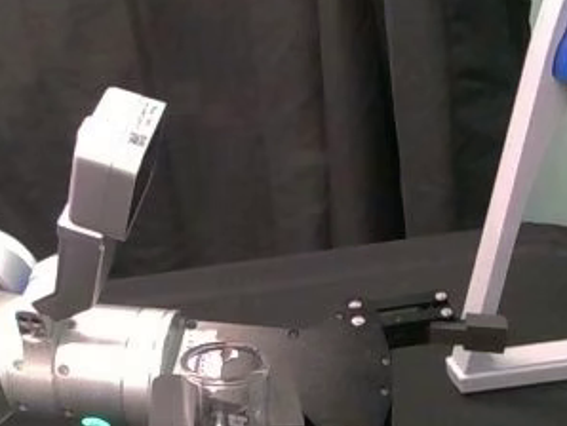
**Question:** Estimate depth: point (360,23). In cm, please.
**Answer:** About 94.2 centimetres.

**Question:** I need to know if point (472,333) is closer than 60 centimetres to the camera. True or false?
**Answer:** True

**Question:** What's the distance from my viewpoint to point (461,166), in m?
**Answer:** That's 0.867 metres.

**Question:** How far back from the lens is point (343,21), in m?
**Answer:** The camera is 0.939 metres from point (343,21).

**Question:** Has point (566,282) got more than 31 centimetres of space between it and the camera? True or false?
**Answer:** True

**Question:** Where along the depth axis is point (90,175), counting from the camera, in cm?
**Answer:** Approximately 25.3 centimetres.

